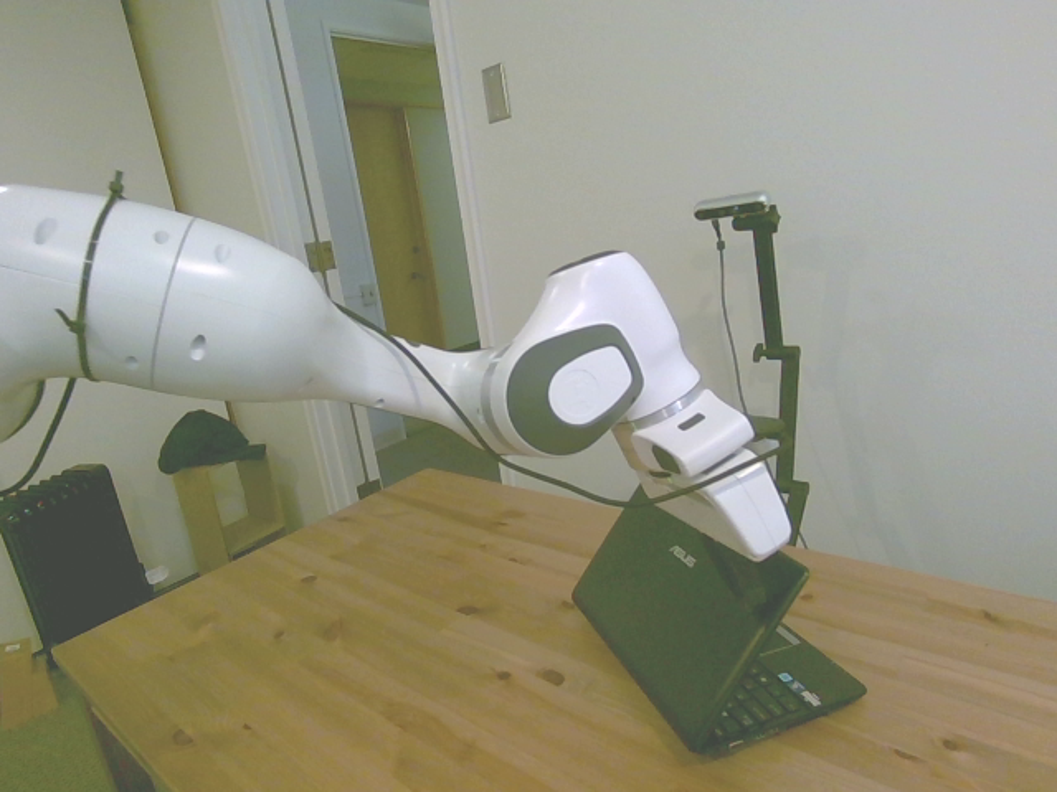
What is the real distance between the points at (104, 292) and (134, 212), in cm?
5.3
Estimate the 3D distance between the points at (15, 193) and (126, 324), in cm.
8.8
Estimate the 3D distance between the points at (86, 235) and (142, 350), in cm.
6.5
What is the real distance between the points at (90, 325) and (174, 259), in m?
0.055
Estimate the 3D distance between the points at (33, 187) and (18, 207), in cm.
2.3
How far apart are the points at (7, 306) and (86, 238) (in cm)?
5.1
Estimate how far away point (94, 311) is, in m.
0.346
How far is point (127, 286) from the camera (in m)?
0.348
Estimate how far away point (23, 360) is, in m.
0.347
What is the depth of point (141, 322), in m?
0.354
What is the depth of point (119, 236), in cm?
35.1
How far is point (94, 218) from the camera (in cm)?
35.1
